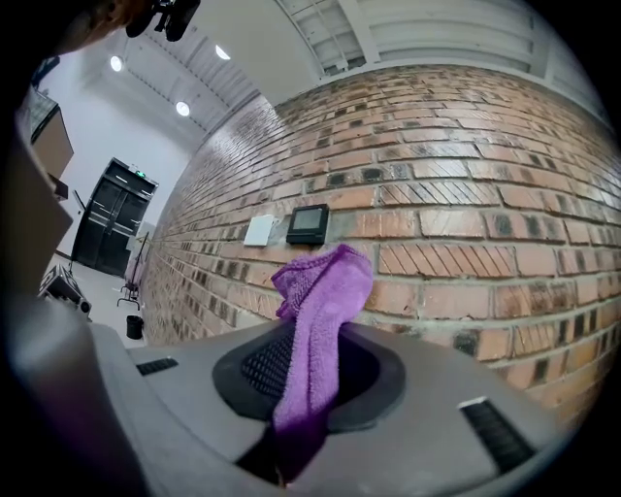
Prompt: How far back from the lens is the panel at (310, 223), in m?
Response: I'd estimate 0.302 m.

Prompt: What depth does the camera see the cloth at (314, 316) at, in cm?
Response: Around 8.8 cm.

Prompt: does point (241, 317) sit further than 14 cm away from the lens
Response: yes

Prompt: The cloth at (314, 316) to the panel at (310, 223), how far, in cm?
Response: About 23.2 cm, straight-line.

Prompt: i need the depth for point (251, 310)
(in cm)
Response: It's about 32.0 cm away.

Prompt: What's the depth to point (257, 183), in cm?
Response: About 50.2 cm.

